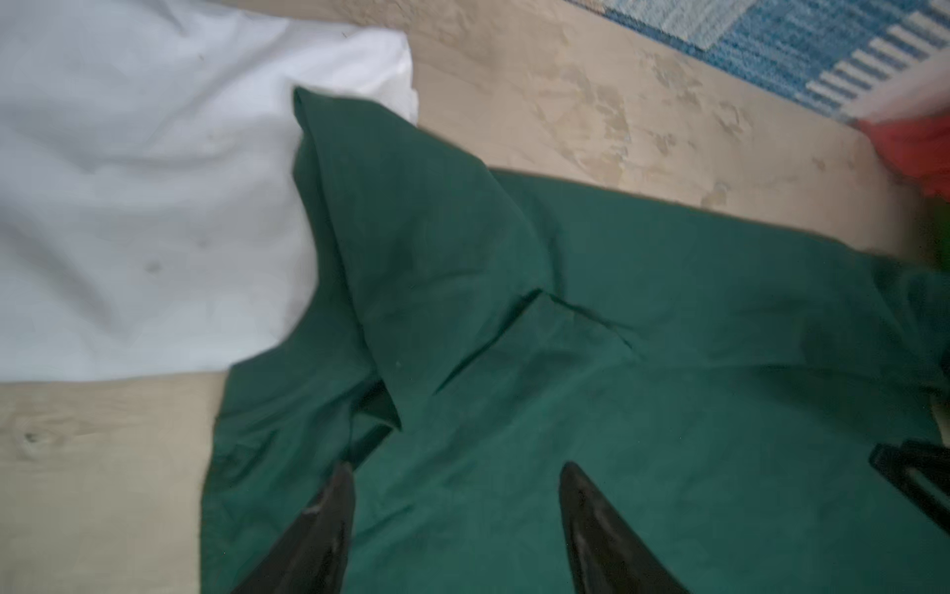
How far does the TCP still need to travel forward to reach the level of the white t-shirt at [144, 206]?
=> 122 millimeters.
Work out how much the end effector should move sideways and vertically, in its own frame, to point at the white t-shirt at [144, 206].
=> Left 169 millimeters, up 43 millimeters.
